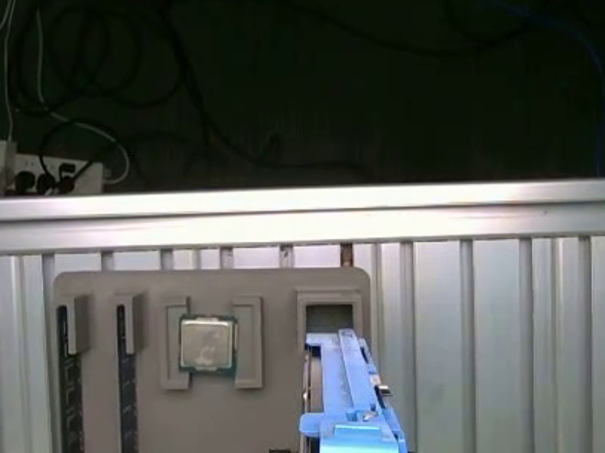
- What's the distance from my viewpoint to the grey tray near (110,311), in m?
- The camera is 0.381 m from the grey tray near (110,311).
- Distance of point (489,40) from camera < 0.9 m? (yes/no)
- No.
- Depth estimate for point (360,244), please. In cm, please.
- Approximately 39.2 cm.
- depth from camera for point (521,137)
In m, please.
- Its depth is about 1.235 m.
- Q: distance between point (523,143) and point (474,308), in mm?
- Looks like 944 mm.
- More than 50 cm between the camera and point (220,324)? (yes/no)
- No.
